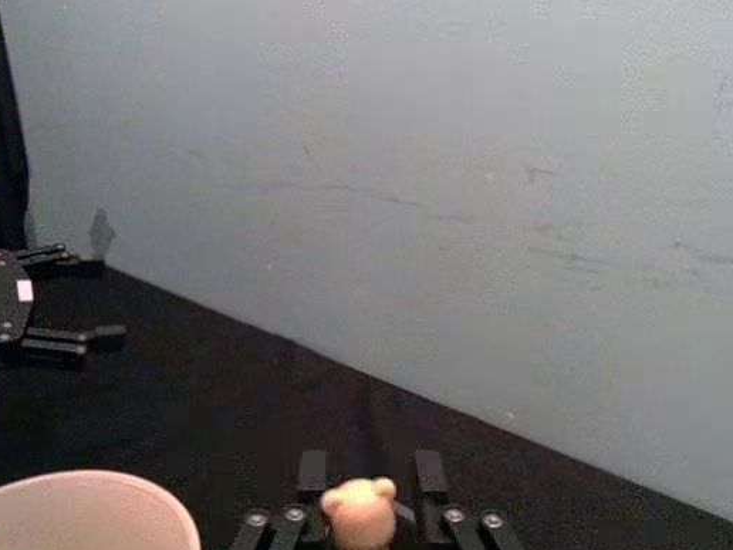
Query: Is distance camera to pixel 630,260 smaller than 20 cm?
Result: No
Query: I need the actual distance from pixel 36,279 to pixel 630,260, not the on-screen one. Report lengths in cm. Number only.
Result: 42.2
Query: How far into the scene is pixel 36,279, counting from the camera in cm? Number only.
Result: 38.6
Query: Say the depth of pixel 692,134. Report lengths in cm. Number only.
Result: 36.6
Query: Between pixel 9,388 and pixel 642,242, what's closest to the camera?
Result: pixel 642,242
